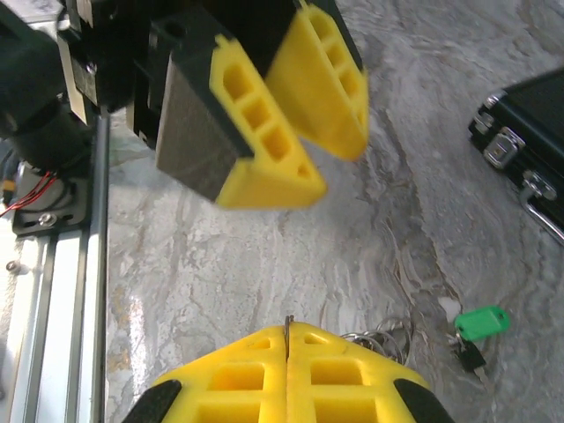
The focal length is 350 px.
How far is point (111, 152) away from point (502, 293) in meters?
0.427

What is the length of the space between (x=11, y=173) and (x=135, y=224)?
0.530 ft

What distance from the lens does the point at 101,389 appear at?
26.4 centimetres

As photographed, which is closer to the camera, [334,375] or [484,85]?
[334,375]

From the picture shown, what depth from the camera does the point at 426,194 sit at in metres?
0.364

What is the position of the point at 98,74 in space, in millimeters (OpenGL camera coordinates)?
(-61, 46, -113)

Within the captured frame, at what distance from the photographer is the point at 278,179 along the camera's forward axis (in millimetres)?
115

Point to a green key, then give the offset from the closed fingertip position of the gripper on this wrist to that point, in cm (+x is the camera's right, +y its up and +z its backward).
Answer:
[482,322], offset (16.8, -5.8, -19.6)

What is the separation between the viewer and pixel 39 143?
32.1 centimetres

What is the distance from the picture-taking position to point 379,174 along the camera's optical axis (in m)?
0.377

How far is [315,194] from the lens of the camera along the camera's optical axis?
0.126m

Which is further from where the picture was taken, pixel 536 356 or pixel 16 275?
pixel 16 275

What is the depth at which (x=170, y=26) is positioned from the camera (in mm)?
104

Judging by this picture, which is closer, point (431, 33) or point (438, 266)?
point (438, 266)

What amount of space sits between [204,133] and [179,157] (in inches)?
0.88

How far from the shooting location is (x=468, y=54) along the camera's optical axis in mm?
498

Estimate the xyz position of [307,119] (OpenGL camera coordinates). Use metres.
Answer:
(0.011, 0.043, -0.159)

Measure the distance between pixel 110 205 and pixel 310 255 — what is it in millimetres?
211
